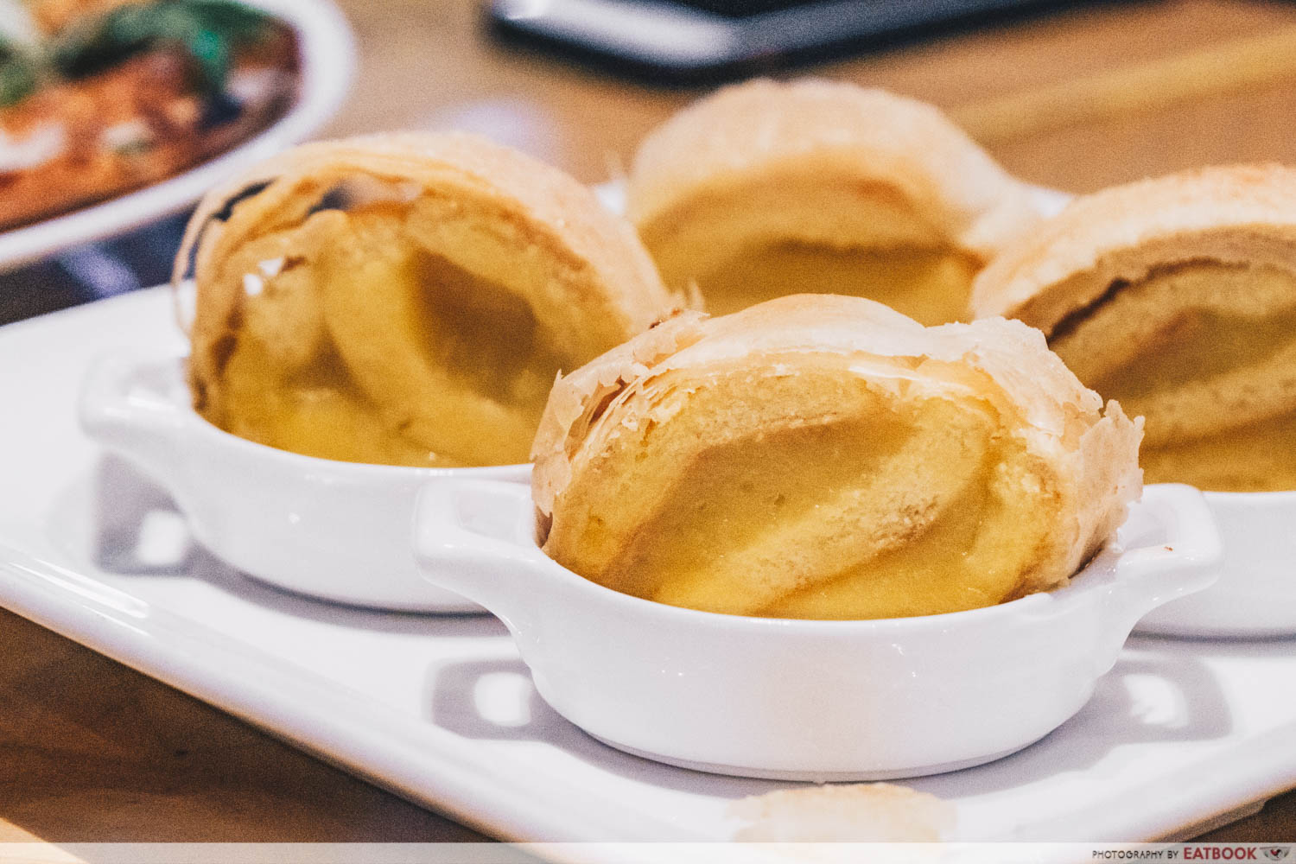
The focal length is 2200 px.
longest side of the durian puff pastry at pixel (829,465) (millimetres): 85
length estimate for the white ceramic dish at pixel (810,661) (millimetres): 112
